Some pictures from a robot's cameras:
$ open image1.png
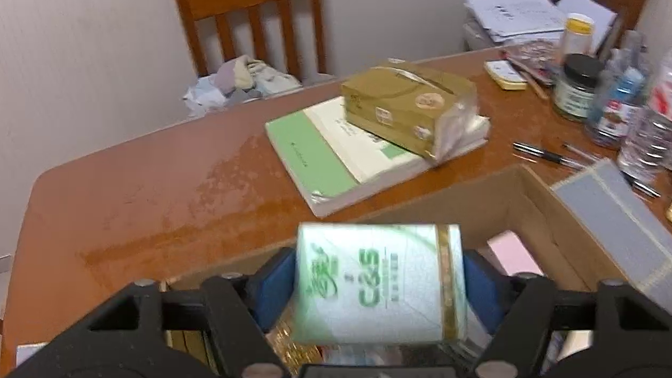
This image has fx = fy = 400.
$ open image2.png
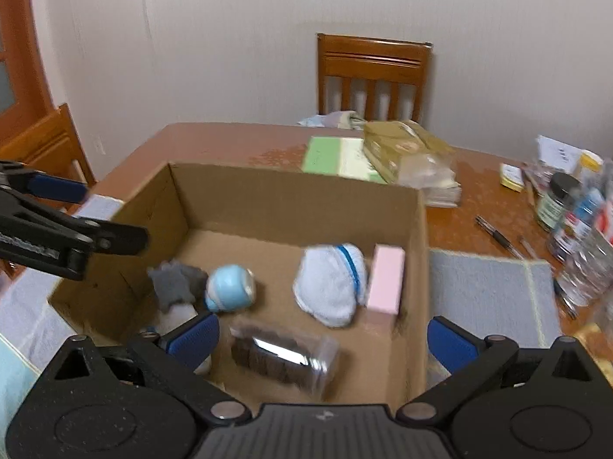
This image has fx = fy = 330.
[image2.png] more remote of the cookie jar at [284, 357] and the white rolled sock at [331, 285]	the white rolled sock
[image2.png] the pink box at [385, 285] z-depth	0.302 m
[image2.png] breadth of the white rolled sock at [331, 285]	0.073 m
